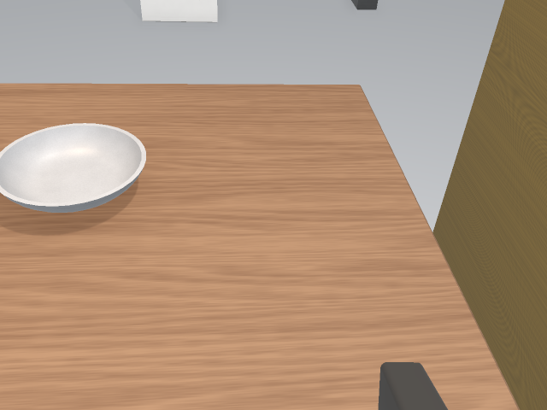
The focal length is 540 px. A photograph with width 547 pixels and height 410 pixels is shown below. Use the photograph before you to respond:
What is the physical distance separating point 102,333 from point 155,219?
0.290 ft

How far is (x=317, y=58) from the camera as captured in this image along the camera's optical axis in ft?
7.795

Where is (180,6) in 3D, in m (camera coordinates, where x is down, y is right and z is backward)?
(-0.958, -0.447, -2.592)

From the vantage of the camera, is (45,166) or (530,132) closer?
(45,166)

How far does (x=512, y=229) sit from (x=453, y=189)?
12.1cm

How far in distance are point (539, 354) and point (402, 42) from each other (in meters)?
2.366

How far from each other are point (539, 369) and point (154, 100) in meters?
0.383

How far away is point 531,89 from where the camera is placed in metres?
0.433

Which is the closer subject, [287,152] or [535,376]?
[287,152]

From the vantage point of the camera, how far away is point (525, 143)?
0.443 m

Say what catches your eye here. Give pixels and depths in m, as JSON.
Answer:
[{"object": "bowl", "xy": [68, 166], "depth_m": 0.363}]

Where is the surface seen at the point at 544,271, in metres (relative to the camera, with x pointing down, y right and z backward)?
(0.052, 0.212, -0.421)

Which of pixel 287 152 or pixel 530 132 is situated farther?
pixel 530 132

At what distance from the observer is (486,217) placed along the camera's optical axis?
1.669ft

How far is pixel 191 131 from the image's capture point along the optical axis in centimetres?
41.4

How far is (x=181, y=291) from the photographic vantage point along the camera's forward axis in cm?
28.6

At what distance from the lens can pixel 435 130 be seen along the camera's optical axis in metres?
1.926

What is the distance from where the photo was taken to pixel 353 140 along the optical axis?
1.365 ft
